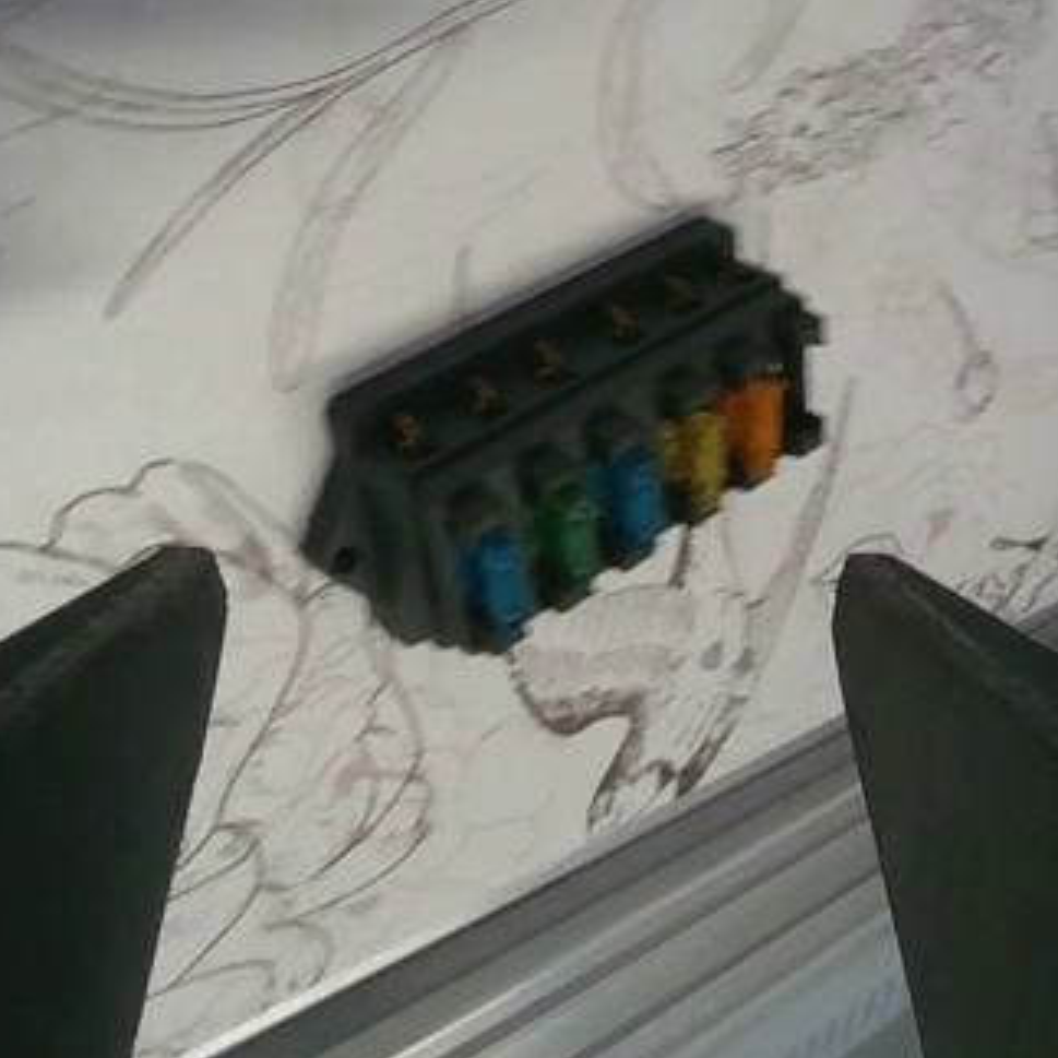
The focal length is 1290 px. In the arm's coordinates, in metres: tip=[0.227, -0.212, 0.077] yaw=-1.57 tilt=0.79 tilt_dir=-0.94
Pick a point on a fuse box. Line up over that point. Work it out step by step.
Fuse box: pixel (578, 466)
Where the gripper would land: (199, 381)
Error right in the image ≈ 0.052 m
Error up in the image ≈ -0.020 m
Image right, in the arm's axes = (cos(yaw), sin(yaw)) = (cos(-1.57), sin(-1.57)) = (0.001, -1.000)
Image up, in the arm's axes = (-sin(yaw), cos(yaw)) = (1.000, 0.001)
Move = error right * image right + error up * image up = 0.052 * (0.001, -1.000) + (-0.020) * (1.000, 0.001) = (-0.020, -0.052) m
Target = tip + move = (0.227, -0.212) + (-0.020, -0.052) = (0.207, -0.264) m
Length of the move = sqrt((-0.020)^2 + (-0.052)^2) = 0.056 m
Lined up before the move (within 0.02 m)? 0.056 >= 0.02, so no
